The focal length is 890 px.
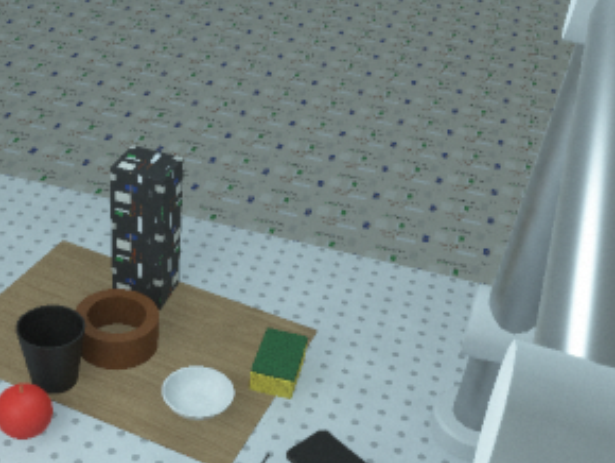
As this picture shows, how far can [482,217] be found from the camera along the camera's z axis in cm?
273.9

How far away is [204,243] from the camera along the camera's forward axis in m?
1.387

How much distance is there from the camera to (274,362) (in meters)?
1.119

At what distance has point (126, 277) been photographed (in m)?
1.220

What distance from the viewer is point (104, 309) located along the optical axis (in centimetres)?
117.6

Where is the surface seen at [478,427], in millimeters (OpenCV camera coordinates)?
(205, 237, 1065)

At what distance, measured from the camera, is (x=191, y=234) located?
4.601 ft

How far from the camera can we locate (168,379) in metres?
1.085

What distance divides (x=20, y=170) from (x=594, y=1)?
220.1 cm

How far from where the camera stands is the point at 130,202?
115.2 cm

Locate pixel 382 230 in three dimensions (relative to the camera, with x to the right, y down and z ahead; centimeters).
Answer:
(21.5, 0.0, 261.3)

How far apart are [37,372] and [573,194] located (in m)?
0.729
